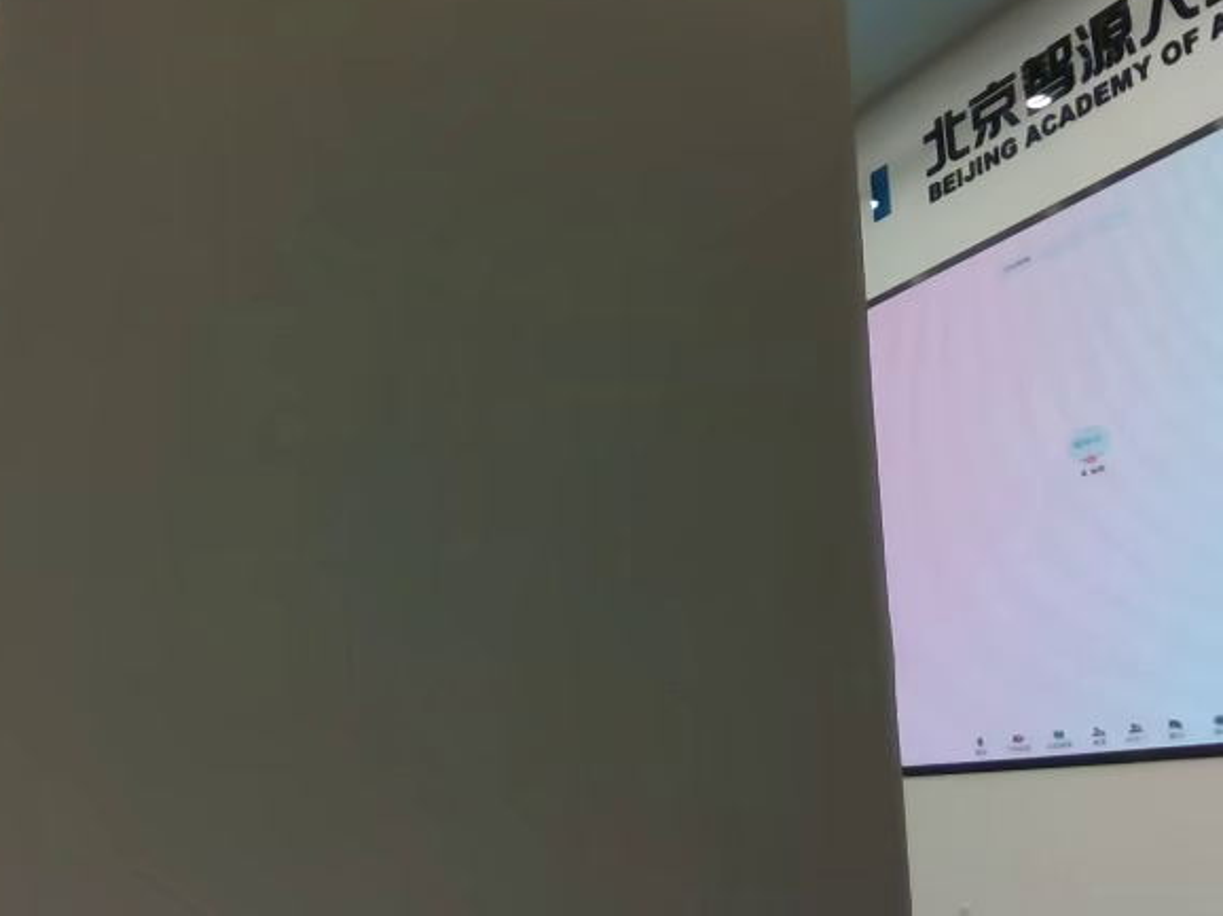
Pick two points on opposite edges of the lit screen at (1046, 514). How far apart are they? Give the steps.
Real span ≈ 236.0 cm
Opposite edges: (1046, 221), (1046, 762)
Apparent span = 762 - 221 = 541 px
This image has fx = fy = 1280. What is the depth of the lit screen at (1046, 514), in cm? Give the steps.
Distance from the camera = focal length × real span / apparent span = 1280 × 236.0 / 541 = 558.4 cm
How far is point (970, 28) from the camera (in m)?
6.158
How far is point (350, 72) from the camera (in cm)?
51.2
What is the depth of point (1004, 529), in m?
5.757
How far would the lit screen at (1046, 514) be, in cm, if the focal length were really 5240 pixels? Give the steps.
Distance from the camera = focal length × real span / apparent span = 5240 × 236.0 / 541 = 2285.8 cm
